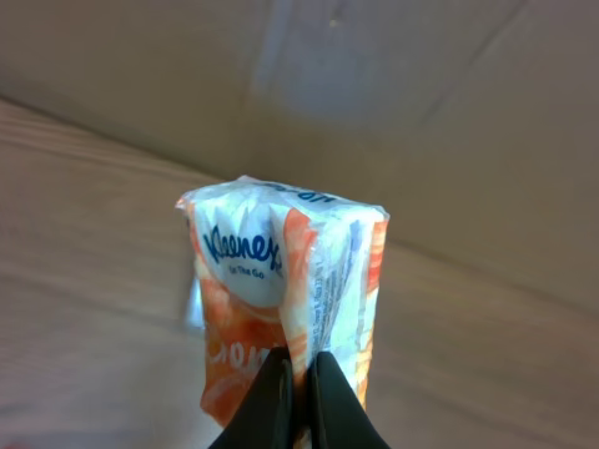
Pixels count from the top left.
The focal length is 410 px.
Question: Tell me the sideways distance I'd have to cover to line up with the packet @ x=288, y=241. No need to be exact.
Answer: 4 mm to the left

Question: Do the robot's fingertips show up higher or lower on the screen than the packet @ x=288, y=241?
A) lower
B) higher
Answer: A

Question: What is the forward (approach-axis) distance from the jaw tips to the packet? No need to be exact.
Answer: 6 mm

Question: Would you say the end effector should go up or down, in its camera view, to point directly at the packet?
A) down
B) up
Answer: B

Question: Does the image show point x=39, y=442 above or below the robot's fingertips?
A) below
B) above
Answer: A

